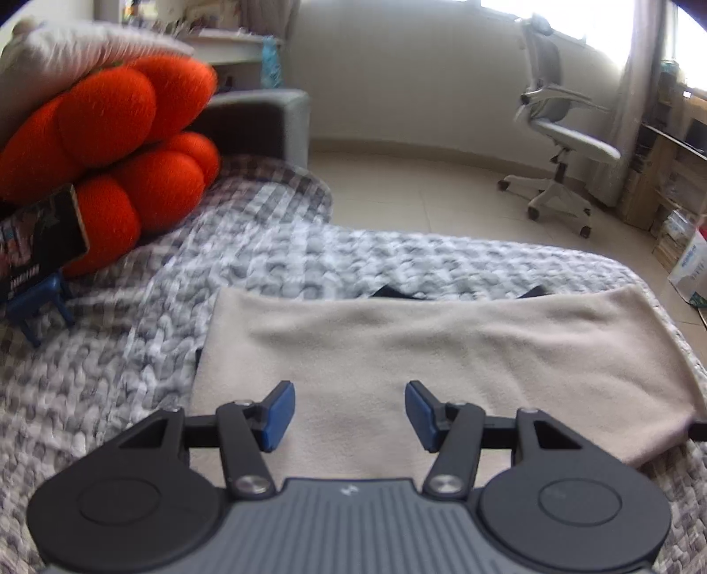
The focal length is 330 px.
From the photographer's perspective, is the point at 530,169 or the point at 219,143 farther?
the point at 530,169

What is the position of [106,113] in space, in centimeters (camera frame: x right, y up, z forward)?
(-25.0, 20.4, 22.4)

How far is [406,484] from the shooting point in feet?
0.20

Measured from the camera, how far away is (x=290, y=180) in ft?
1.75

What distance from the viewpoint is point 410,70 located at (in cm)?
152.8

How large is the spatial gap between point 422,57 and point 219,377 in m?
2.05

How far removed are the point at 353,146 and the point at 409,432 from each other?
2.02 m

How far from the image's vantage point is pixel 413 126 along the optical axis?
5.801 feet

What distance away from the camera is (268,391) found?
173mm

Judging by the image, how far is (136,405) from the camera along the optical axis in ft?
0.61

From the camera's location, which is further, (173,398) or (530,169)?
(530,169)

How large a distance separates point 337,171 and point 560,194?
119.3 cm

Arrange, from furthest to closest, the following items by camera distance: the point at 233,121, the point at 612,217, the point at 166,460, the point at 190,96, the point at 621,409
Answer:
the point at 612,217 → the point at 233,121 → the point at 190,96 → the point at 621,409 → the point at 166,460

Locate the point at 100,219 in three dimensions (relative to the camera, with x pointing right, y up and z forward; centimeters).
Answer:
(-26.8, 9.9, 27.3)

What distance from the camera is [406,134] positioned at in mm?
1805

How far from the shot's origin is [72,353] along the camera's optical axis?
227mm

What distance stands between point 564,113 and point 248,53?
1.63 meters
